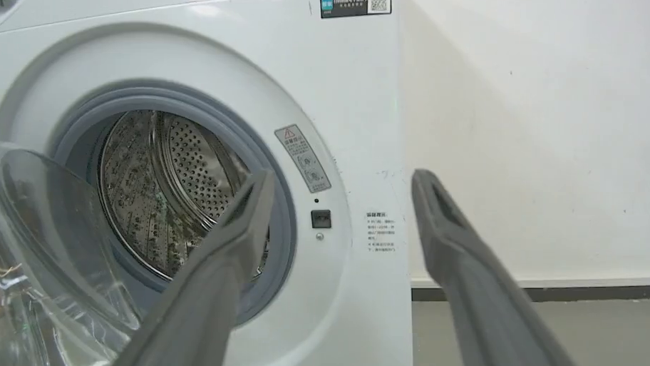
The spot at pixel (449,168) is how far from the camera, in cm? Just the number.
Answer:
84.3
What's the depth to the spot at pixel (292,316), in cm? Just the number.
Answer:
45.9
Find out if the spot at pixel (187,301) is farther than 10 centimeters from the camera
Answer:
no
